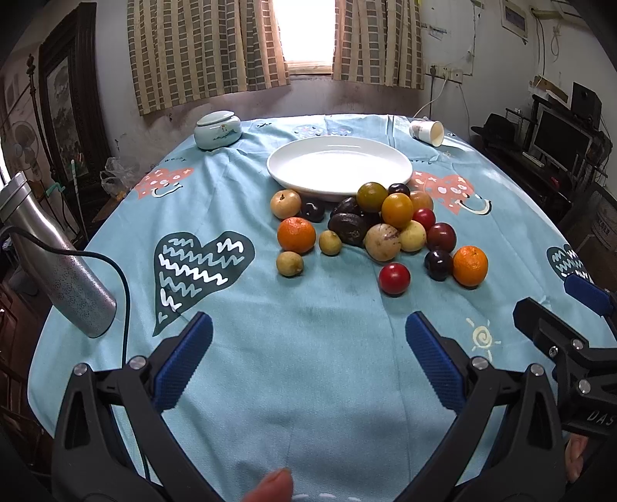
Measured from the camera, the closer of the paper cup @ (426, 133) and the red fruit @ (394, 278) is the red fruit.
Checking the dark plum @ (438, 264) against the empty white plate @ (339, 164), the one with less depth is the dark plum.
The direct distance between the orange @ (470, 266) and the lidded ceramic jar @ (217, 129) works out to 60.7 cm.
Relative to the camera, the orange @ (470, 266) sits at a depth of 21.0 cm.
In the depth comparison of the surface at (207, 211) and the lidded ceramic jar @ (217, 129), the closer one is the surface at (207, 211).
A straight line from the paper cup @ (426, 133) to the surface at (282, 364) would be 60.6 cm long.
Measured in 3D, the distance from the red fruit @ (394, 278) to the surface at (211, 316) is 18.3 cm.
The distance from the camera to the surface at (331, 262) is 26.5 cm.
